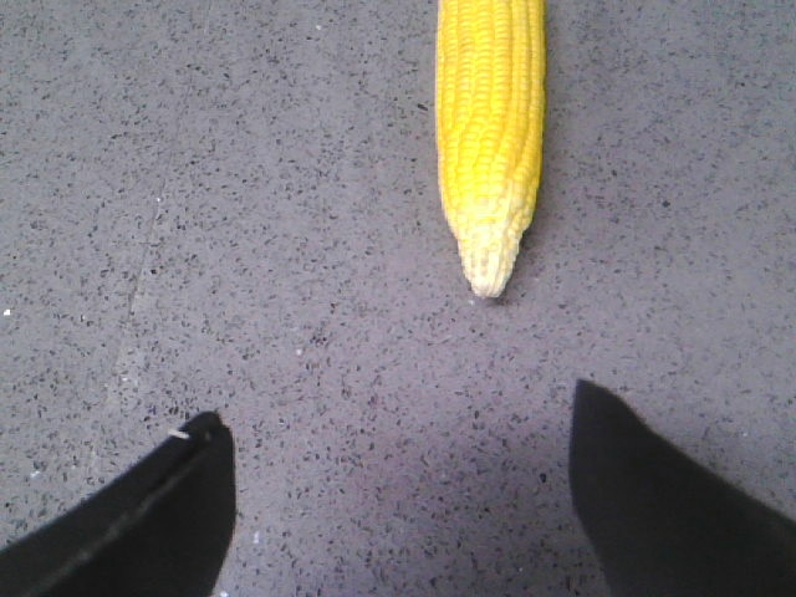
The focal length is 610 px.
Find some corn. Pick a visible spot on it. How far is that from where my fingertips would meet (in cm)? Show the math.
Where the fingertips would meet: at (409, 452), depth ~ 11.7 cm
Corn: at (490, 40), depth ~ 27.3 cm
Ahead = object depth - fingertip depth = 27.3 - 11.7 = 15.6 cm
Right of the fingertips ~ 4.0 cm
Down from the fingertips ~ -14.0 cm
Straight-line distance = sqrt(ahead**2 + right**2 + down**2) = sqrt(15.6**2 + 4.0**2 + (-14.0)**2) = 21.3 cm
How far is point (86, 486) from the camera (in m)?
0.24
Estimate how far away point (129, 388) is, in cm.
25.3
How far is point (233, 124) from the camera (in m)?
0.32
